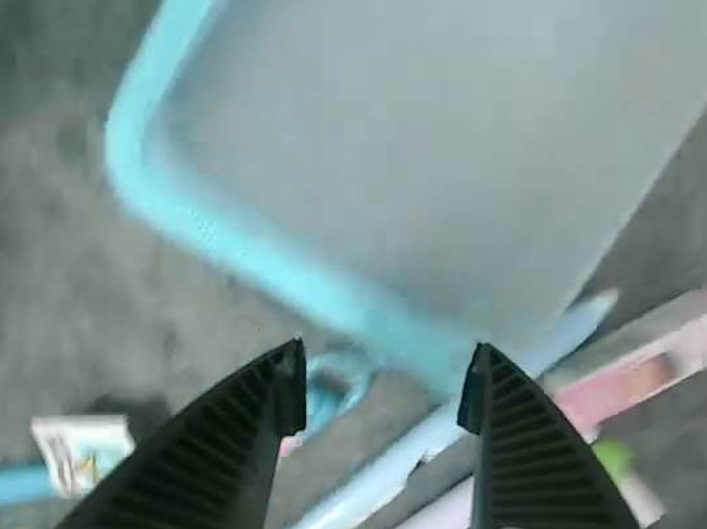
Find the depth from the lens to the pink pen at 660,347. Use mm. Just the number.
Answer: 171
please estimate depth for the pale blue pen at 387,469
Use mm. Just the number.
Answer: 187
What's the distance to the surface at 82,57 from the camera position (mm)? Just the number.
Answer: 159
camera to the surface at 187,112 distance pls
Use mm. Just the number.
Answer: 163
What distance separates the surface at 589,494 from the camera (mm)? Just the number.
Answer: 87
